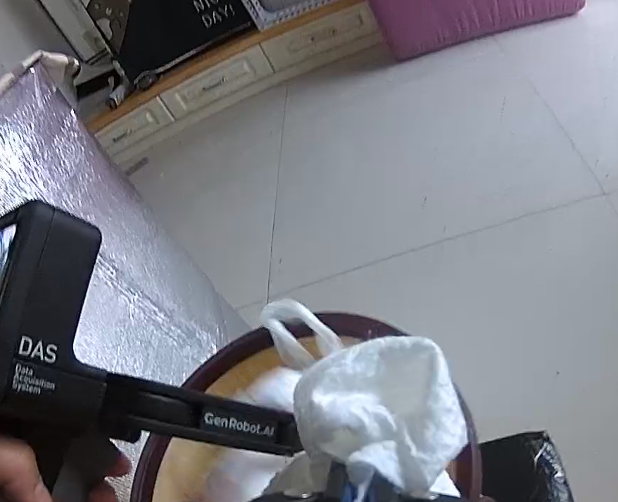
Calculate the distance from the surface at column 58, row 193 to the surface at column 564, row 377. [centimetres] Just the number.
77.2
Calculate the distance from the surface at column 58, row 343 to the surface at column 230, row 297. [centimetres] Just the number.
110.7
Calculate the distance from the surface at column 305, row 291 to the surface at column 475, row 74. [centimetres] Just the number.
88.8
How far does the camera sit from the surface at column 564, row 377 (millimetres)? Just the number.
769
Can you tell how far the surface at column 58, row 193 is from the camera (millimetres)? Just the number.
491
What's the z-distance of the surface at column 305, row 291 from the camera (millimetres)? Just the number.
1178
